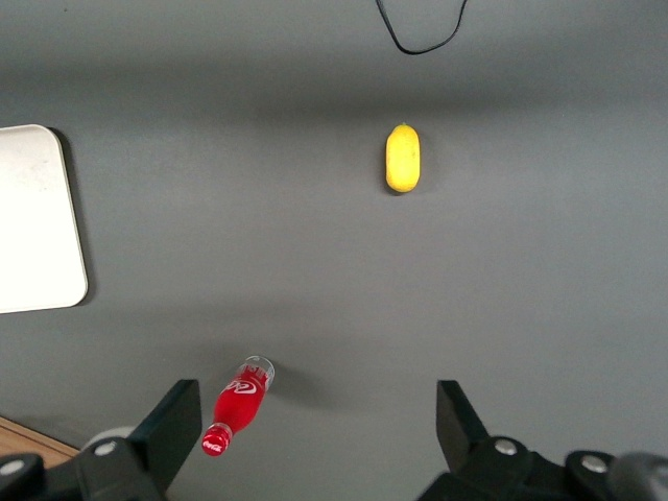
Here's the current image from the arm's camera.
what depth is point (293, 392) at
[1] 0.136 meters
[2] 0.288 meters
[3] 0.614 meters
[4] 0.064 meters

3

Work out whether point (424, 475) or point (471, 108) is the more distant one.
[1] point (424, 475)
[2] point (471, 108)

1

Find the depth of point (364, 443).
[1] 1.025 meters
[2] 1.683 meters
[3] 0.624 meters
[4] 0.380 meters

3

Find the distance between point (164, 262) and the camera.
[1] 1.861 meters
[2] 3.304 meters
[3] 0.591 meters
[4] 1.049 meters

3

